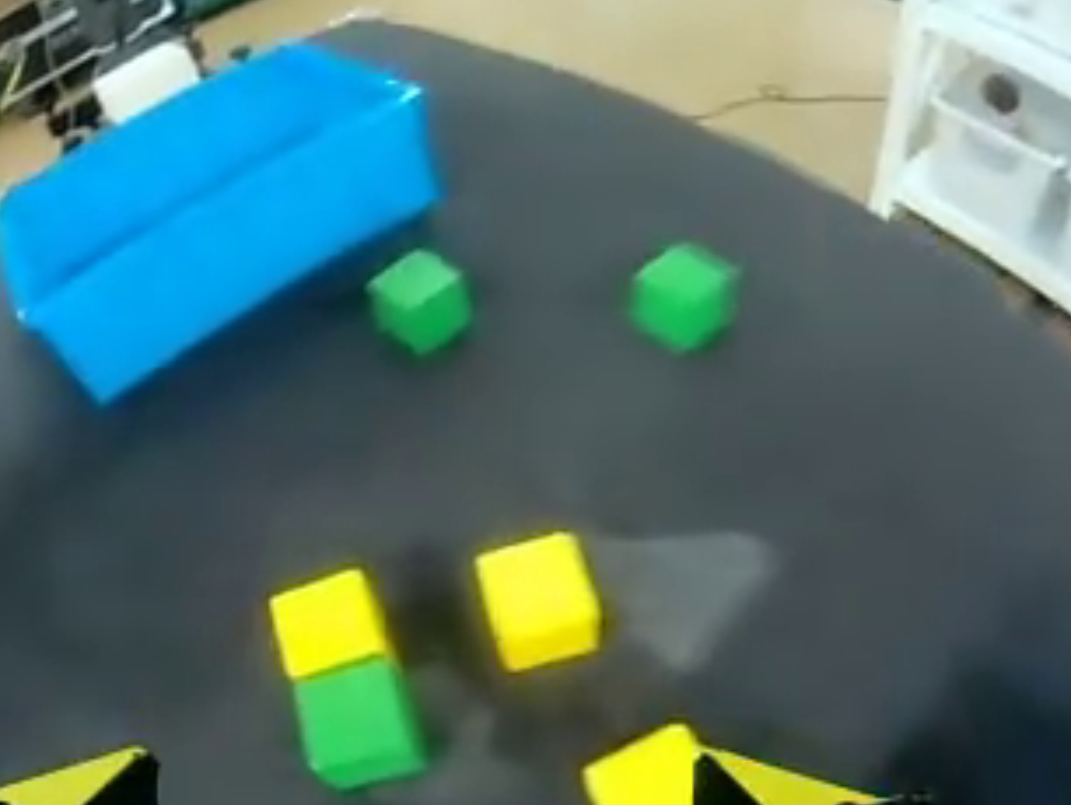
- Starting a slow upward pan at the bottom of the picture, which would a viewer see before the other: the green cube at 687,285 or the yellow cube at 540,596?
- the yellow cube
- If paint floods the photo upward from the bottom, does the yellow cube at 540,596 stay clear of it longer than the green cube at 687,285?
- no
